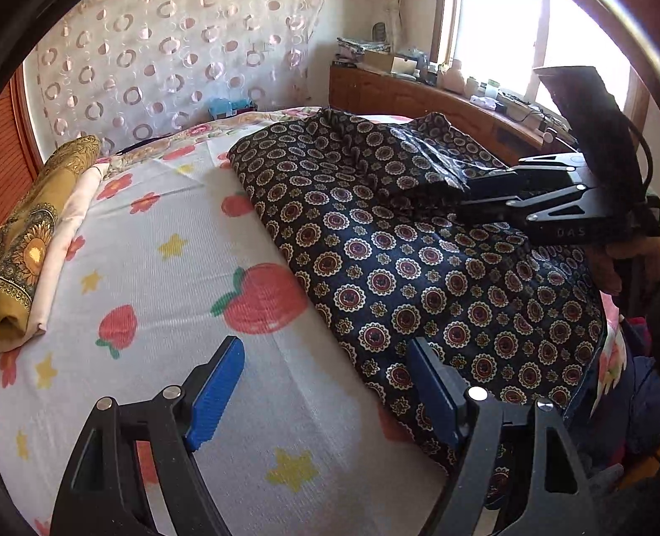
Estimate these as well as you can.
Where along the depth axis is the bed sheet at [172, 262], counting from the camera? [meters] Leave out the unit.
0.148
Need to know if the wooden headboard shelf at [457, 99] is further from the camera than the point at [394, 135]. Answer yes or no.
Yes
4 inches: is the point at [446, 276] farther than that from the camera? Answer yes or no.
Yes
